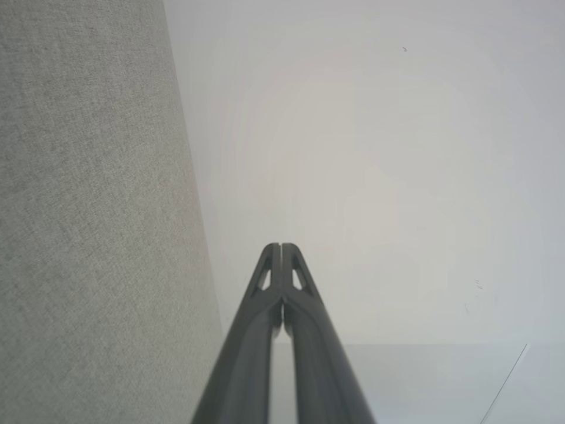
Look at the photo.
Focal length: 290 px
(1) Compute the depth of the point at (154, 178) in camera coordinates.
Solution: 27.4 centimeters.
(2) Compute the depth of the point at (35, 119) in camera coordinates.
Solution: 15.0 centimeters.
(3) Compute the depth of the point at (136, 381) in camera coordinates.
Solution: 23.9 centimeters.
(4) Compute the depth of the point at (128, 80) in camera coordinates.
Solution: 23.7 centimeters.
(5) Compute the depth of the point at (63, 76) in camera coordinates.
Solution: 16.9 centimeters.
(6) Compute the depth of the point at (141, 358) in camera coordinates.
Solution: 24.6 centimeters.
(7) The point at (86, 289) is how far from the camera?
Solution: 18.4 centimeters.
